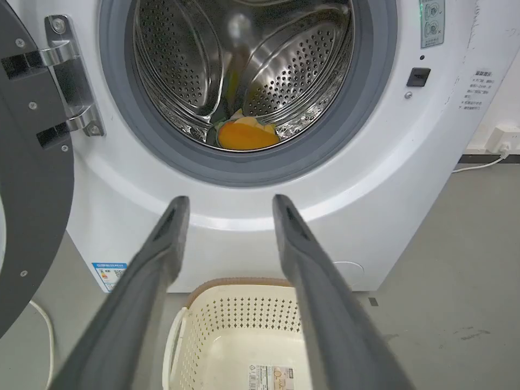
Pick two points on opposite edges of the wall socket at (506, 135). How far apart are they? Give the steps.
True span ≈ 10.2 cm
Opposite edges: (497, 152), (512, 126)
Span in the image = √((512 - 497)² + (152 - 126)²) = 30 px
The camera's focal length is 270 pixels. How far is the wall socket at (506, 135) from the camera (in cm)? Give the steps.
Distance from the camera = focal length × true span / span in the image = 270 × 10.2 / 30 = 91.8 cm
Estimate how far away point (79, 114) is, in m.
0.32
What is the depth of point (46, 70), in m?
0.27
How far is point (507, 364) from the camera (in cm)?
47.8
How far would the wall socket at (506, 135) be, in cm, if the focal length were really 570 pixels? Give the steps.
Distance from the camera = focal length × true span / span in the image = 570 × 10.2 / 30 = 193.8 cm
